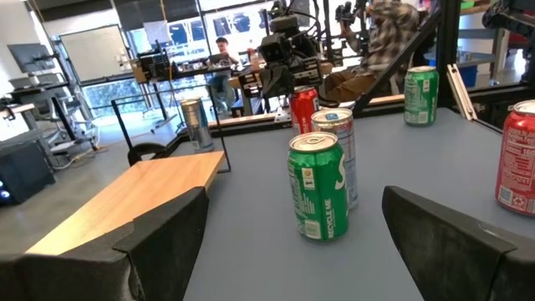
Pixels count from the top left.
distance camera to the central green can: 11.7 inches
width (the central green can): 2.5 inches
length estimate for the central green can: 5.1 inches
